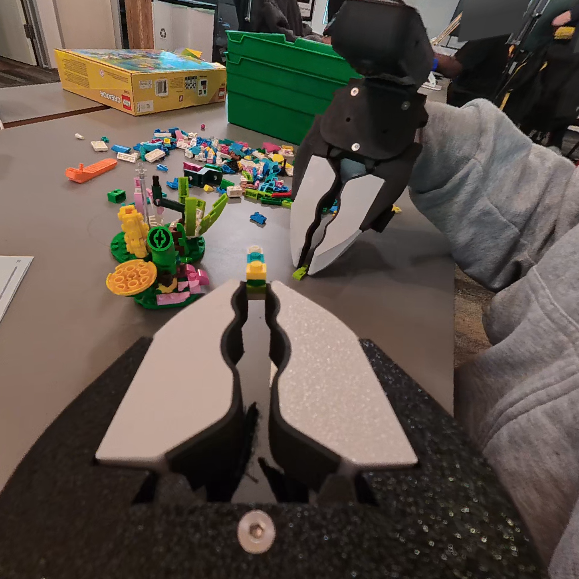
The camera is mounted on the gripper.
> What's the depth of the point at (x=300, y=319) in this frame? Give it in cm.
Around 10.4 centimeters.
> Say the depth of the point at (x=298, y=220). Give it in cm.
Around 28.2 centimeters.
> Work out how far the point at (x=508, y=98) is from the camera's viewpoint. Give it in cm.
Around 281.0 centimeters.
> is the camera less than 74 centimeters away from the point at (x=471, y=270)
Yes.
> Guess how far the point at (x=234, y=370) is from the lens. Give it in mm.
Around 84 millimeters.
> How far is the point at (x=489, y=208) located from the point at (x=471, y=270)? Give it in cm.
Around 7.2 centimeters.
